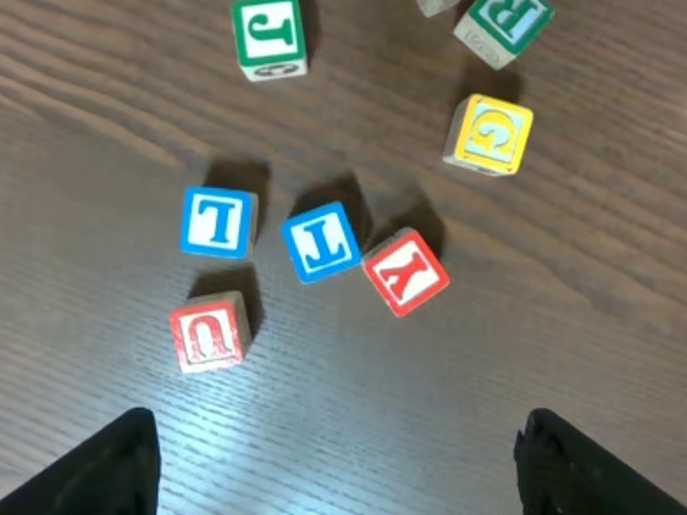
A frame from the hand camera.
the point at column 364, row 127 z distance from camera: 28 cm.
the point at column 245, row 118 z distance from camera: 28 cm.
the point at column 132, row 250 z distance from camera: 29 cm.
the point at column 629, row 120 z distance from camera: 29 cm.
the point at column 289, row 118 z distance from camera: 28 cm.
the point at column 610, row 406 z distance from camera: 30 cm.
